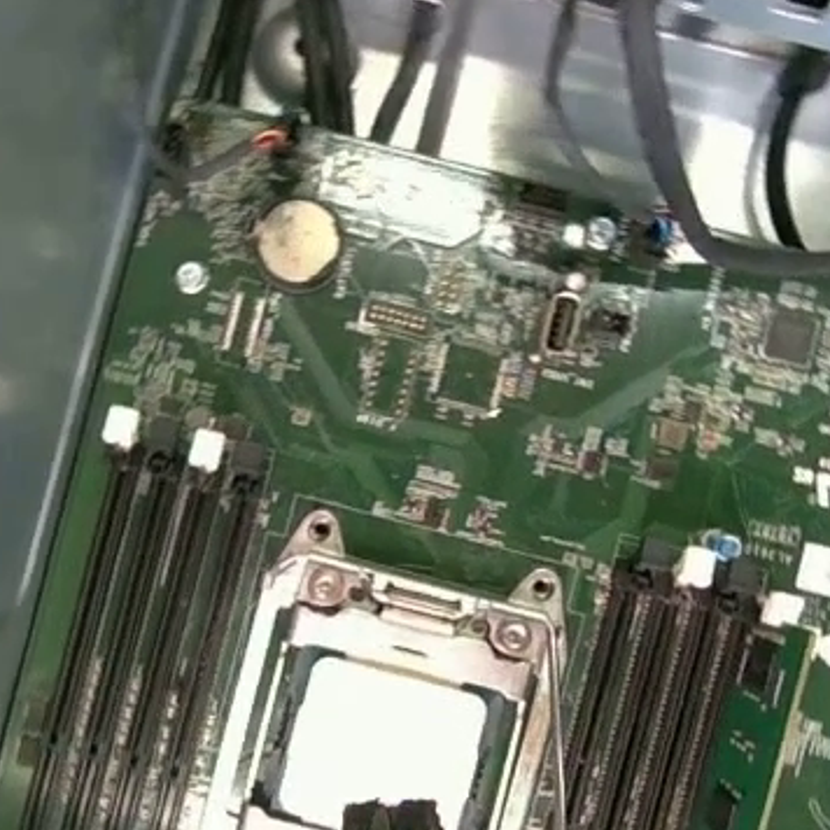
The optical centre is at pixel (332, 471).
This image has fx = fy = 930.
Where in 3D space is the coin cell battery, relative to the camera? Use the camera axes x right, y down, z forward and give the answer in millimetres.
(-9, -54, 222)
